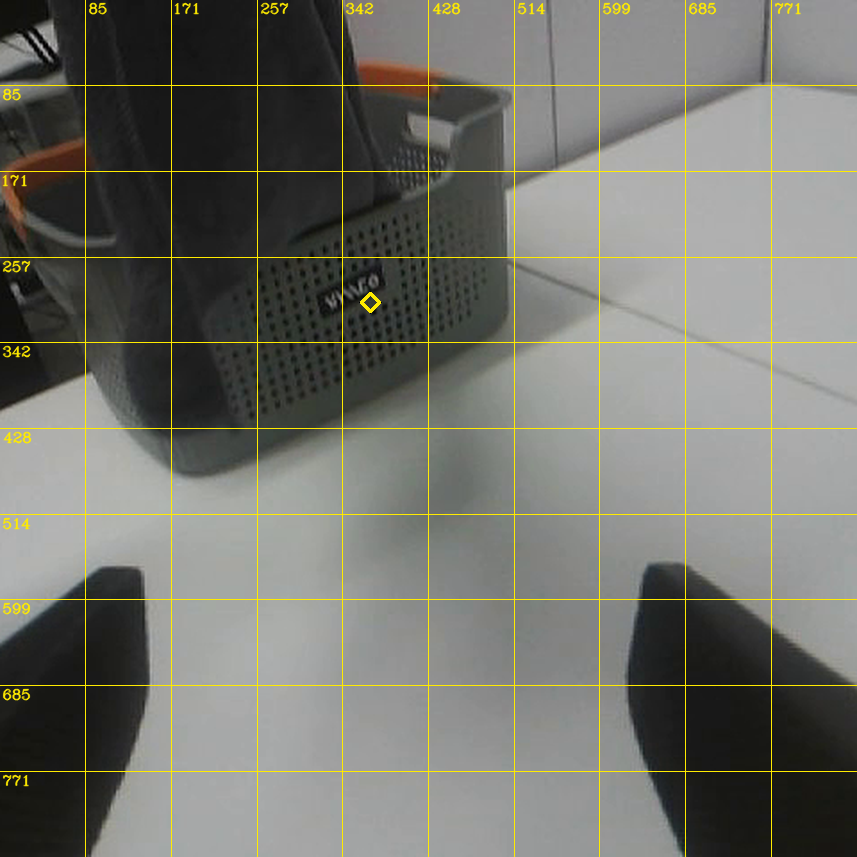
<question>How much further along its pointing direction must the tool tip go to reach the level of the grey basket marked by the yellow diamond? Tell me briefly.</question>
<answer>43.9cm from the fingertips.</answer>
